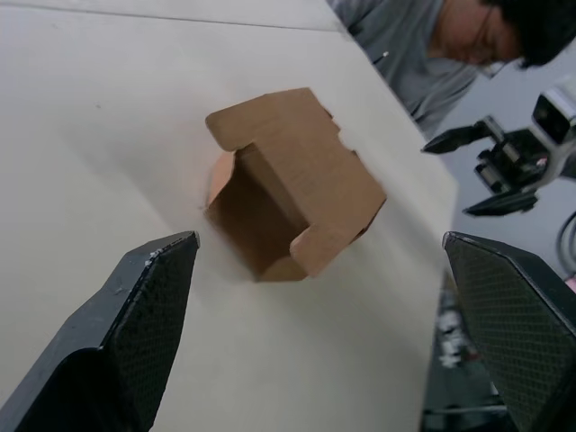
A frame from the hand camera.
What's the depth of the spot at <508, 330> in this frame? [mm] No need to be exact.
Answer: 71 mm.
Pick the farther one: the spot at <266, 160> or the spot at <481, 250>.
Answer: The spot at <266, 160>.
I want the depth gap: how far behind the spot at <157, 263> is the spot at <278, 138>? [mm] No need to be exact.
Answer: 142 mm.
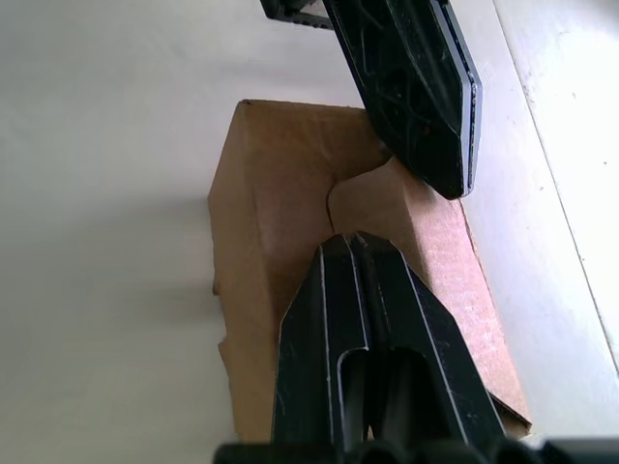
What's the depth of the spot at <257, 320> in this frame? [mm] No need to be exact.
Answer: 93 mm.
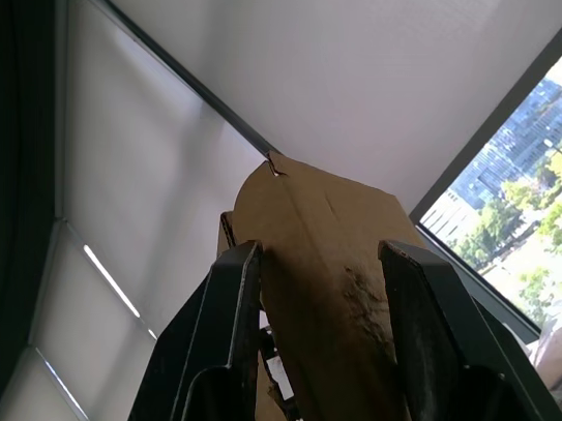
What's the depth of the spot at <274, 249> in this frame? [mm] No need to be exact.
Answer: 105 mm.
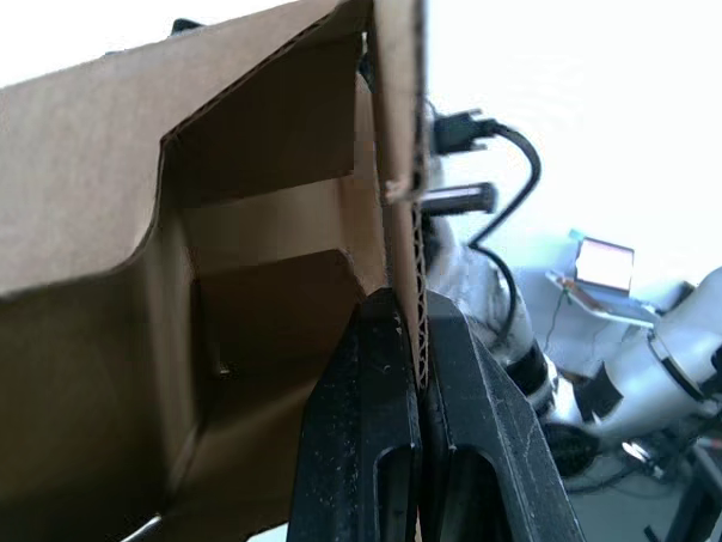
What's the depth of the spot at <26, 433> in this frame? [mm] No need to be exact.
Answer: 79 mm.
